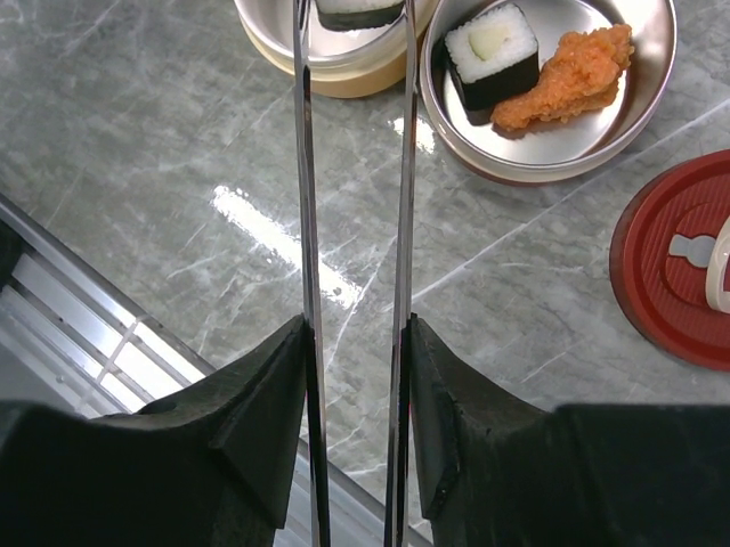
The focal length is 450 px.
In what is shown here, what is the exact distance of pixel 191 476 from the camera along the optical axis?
0.057 m

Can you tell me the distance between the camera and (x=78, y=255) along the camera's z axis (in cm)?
32.7

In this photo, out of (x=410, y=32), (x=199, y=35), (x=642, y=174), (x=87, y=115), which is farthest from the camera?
(x=87, y=115)

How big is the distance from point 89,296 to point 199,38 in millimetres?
199

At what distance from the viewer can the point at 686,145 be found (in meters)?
0.242

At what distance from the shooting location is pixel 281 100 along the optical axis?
288 millimetres

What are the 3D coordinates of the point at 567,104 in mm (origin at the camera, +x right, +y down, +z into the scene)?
(97, -83, 222)

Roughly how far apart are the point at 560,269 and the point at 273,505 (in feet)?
0.699

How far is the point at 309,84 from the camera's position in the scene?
0.842 feet

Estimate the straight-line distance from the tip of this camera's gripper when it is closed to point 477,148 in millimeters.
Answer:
117

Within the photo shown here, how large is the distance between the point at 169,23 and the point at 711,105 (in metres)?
0.336

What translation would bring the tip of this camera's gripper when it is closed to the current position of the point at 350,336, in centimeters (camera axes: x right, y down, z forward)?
(-0.9, 2.4, 13.8)

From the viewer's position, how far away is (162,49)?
0.304m

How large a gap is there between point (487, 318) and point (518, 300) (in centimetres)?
2.1

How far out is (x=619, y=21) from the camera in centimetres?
22.8

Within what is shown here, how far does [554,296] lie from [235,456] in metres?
0.227

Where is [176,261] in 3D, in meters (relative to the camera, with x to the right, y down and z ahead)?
(-0.137, -0.007, 0.310)

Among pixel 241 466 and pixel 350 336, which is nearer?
pixel 241 466

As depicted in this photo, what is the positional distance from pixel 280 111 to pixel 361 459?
232 millimetres

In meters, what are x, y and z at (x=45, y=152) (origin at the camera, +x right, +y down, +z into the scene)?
(-0.243, -0.088, 0.328)

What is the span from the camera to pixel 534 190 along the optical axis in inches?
10.22

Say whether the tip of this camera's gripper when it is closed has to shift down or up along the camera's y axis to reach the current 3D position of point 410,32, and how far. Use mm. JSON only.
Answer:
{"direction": "up", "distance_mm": 132}

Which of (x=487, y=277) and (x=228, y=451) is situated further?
(x=487, y=277)

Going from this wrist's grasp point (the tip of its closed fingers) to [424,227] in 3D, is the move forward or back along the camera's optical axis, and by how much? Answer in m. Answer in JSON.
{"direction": "forward", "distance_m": 0.125}

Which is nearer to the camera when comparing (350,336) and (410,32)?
(410,32)

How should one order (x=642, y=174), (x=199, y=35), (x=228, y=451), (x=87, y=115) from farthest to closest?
(x=87, y=115)
(x=199, y=35)
(x=642, y=174)
(x=228, y=451)

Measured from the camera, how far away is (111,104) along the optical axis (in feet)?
1.032
